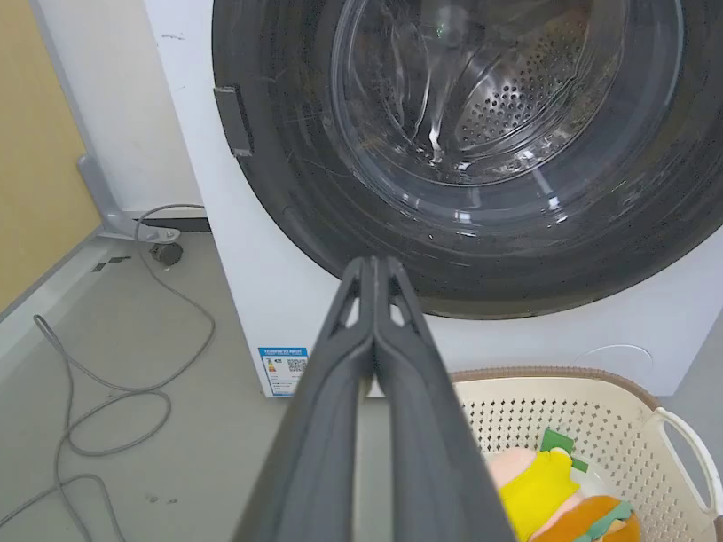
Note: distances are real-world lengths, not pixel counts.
How far is the point at x=601, y=539 located from the point at x=376, y=168?
44.2 cm
How far is the point at x=509, y=419 located from the point at x=303, y=102?
45.7 cm
How far is the point at x=299, y=53 located from the point at x=129, y=449?
62.2 cm
Give the depth of the point at x=601, y=539 relative to the camera.
43.0 cm
